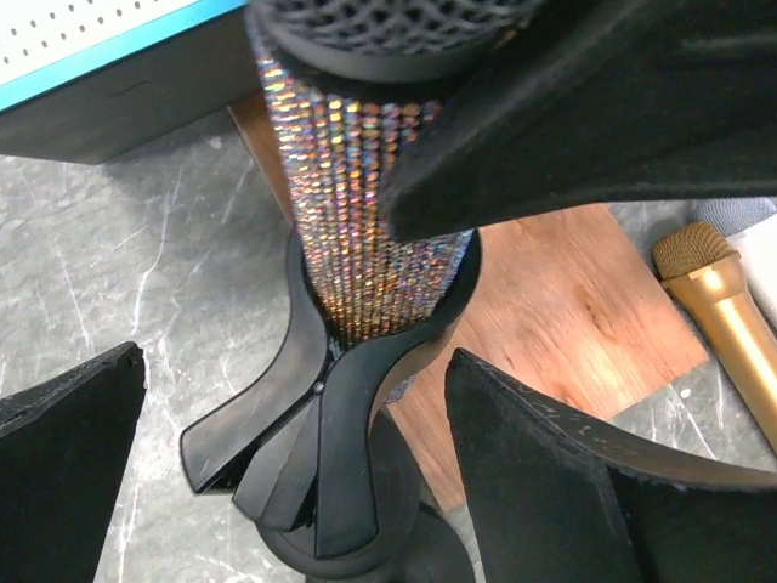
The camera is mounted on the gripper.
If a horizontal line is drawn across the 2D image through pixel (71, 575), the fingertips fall above it.
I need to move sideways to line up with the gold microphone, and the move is 10.4 inches to the right.
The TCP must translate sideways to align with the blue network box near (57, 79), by 2.4 inches to the left.
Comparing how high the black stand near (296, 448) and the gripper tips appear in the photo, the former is lower.
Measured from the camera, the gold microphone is 14.1 inches away.
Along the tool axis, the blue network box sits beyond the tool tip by 1.7 inches.
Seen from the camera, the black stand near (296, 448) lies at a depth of 4.8 inches.
